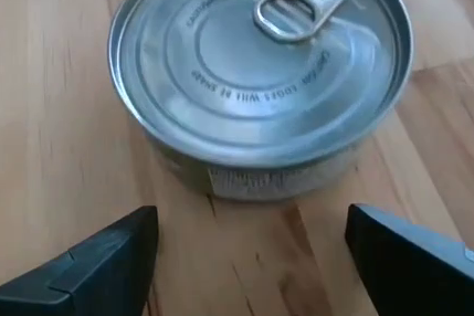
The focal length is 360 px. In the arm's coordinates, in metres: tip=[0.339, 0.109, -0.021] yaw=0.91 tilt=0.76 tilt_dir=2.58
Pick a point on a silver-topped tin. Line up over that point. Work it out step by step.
Silver-topped tin: at (262, 74)
Going straight down, the gripper lands at: (259, 219)
Error right in the image: about 0.002 m
Error up in the image: about 0.025 m
Image right, in the arm's axes = (cos(yaw), sin(yaw)) = (cos(0.91), sin(0.91)) = (0.614, 0.790)
Image up, in the arm's axes = (-sin(yaw), cos(yaw)) = (-0.790, 0.614)
Move = error right * image right + error up * image up = 0.002 * (0.614, 0.790) + 0.025 * (-0.790, 0.614) = (-0.019, 0.017) m
New position = tip + move = (0.339, 0.109) + (-0.019, 0.017) = (0.320, 0.126) m
Distance to move = sqrt((-0.019)^2 + 0.017^2) = 0.025 m
Already lined up (within 0.02 m)? 0.025 >= 0.02, so no
